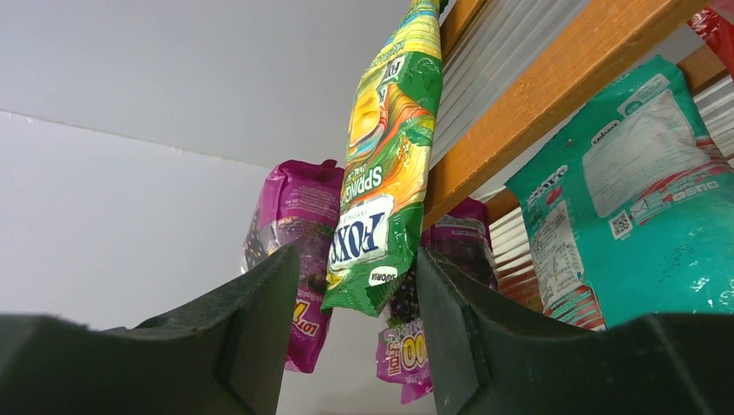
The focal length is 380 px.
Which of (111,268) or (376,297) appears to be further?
(111,268)

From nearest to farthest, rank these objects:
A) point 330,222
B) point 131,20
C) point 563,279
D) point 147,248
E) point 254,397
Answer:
point 254,397, point 563,279, point 330,222, point 131,20, point 147,248

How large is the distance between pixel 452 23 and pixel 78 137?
1.926 feet

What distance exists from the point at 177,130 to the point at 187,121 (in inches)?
1.39

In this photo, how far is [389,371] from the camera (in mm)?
347

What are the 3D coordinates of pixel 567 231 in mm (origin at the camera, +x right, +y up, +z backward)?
(126, -15, -232)

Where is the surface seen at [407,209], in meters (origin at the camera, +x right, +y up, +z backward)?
(0.019, -0.001, -0.166)

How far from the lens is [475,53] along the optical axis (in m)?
0.168

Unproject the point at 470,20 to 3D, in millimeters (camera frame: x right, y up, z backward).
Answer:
(50, 88, -175)

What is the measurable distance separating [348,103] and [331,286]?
0.284 metres

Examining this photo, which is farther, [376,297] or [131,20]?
[131,20]

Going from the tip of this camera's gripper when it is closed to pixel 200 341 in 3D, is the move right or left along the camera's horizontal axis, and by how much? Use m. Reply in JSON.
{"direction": "left", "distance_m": 0.021}

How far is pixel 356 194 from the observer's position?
0.685ft

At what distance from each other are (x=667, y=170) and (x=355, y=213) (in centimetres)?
15.7

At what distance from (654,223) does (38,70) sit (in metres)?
0.619

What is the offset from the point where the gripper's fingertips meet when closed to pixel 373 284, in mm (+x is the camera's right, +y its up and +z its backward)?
(7, -19, -29)

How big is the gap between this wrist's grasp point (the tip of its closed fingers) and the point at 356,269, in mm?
50

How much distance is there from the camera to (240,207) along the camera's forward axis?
0.598 m

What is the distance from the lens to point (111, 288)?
512 millimetres

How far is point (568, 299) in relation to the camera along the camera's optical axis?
217mm

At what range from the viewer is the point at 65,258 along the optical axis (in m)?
0.504

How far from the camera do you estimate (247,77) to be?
42.3 cm

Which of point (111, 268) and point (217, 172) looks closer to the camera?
point (111, 268)

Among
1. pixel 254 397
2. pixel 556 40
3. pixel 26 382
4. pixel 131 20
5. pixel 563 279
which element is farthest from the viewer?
pixel 131 20

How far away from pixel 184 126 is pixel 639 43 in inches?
21.64

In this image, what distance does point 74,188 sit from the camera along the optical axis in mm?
527

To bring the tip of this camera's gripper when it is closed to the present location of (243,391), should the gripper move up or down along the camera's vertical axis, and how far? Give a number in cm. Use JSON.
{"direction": "down", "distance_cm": 1.9}
